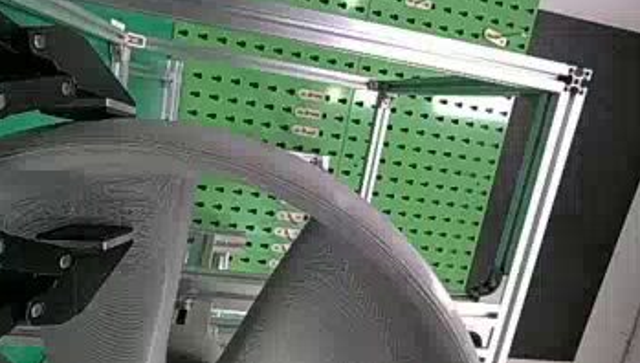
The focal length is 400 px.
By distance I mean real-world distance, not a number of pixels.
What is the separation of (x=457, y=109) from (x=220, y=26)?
1.056 meters

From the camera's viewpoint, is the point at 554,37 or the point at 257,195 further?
the point at 554,37

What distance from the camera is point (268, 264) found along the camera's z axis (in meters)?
1.170

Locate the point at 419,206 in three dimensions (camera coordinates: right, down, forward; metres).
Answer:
(0.299, 0.075, 1.225)

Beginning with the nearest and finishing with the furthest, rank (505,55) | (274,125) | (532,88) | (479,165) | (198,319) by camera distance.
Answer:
(198,319)
(505,55)
(532,88)
(274,125)
(479,165)

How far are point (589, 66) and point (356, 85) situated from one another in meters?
1.044

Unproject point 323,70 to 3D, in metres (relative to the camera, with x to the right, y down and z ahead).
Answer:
(0.005, -0.180, 0.639)

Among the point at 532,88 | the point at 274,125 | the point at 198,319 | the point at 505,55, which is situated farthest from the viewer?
the point at 274,125

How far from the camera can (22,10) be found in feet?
1.029

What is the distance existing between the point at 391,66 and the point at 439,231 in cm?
52.7

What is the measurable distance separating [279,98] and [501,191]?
78.0 cm

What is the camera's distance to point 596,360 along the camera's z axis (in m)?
1.638

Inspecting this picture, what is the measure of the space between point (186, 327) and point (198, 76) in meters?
0.885

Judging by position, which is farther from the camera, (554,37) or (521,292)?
(554,37)

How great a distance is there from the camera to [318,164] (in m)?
1.095

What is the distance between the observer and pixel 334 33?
254 mm

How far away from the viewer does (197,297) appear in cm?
29.8

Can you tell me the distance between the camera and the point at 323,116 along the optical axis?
111.0 cm

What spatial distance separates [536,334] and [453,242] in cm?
58.5

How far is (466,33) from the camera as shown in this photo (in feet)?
3.731

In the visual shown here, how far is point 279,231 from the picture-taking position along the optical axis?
115.4cm

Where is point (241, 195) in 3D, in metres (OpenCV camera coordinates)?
(-0.224, 0.038, 1.109)
